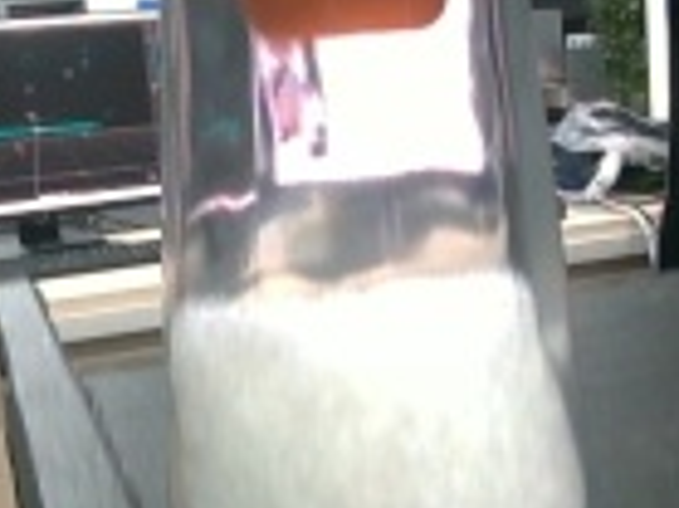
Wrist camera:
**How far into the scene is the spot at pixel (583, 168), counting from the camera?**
around 1.91 m

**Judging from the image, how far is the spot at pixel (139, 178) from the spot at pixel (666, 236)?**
around 0.88 m

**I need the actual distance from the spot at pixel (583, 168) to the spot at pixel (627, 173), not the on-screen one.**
around 0.08 m

